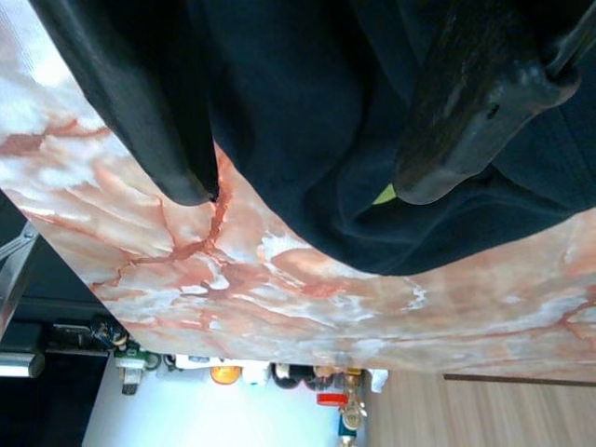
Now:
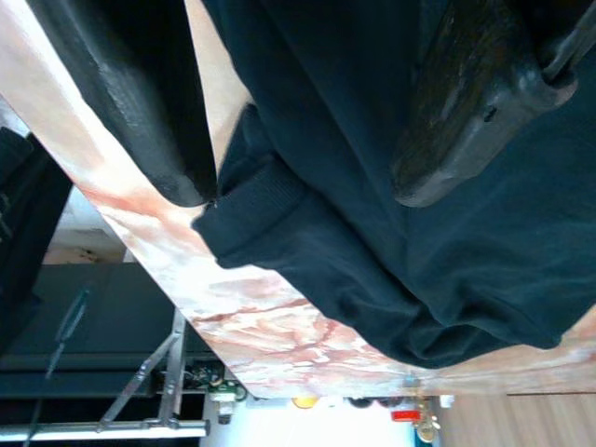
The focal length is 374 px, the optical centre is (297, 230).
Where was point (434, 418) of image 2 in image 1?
[362, 405]
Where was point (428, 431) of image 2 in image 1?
[354, 418]
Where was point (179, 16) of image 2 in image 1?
on the gripper
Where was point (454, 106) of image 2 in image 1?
on the gripper
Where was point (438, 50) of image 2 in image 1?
on the gripper
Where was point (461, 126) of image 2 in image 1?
on the gripper
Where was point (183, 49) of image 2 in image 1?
on the gripper
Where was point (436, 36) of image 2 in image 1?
on the gripper
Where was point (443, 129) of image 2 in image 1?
on the gripper
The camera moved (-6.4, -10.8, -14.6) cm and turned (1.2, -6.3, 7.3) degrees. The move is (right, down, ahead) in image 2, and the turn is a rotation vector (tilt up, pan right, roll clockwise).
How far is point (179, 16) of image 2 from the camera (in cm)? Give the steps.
Match in image 1: it moves with the camera, so can't triangulate
Depth ≈ 6.7 cm
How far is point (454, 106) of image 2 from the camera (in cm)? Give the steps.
Match in image 1: it moves with the camera, so can't triangulate
Depth ≈ 6.6 cm
